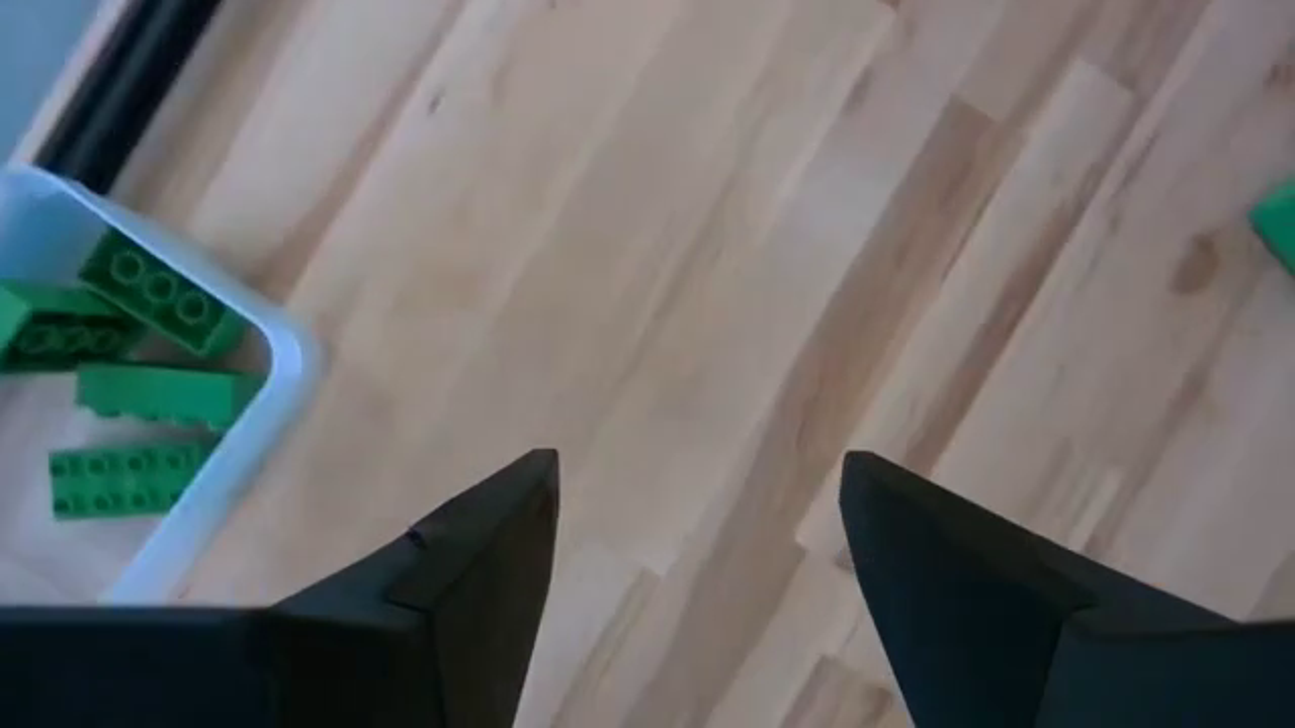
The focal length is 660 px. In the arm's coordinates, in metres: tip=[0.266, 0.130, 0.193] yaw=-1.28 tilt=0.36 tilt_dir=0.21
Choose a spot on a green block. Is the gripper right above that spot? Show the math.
Green block: pixel (128, 276)
Going straight down, the gripper lands at: (661, 415)
Gap right in the picture ≈ -0.237 m
Gap up in the picture ≈ 0.063 m
Picture right, in the arm's axes = (cos(yaw), sin(yaw)) = (cos(-1.28), sin(-1.28)) = (0.287, -0.958)
Picture up, in the arm's axes = (-sin(yaw), cos(yaw)) = (0.958, 0.287)
Move = gap right × picture right + gap up × picture up = -0.237 × (0.287, -0.958) + 0.063 × (0.958, 0.287) = (-0.008, 0.245) m
Goal = tip + move = (0.266, 0.130) + (-0.008, 0.245) = (0.258, 0.375) m
Distance to move = √((-0.008)² + 0.245²) = 0.245 m
Lined up (within 0.02 m)? 0.245 ≥ 0.02, so no
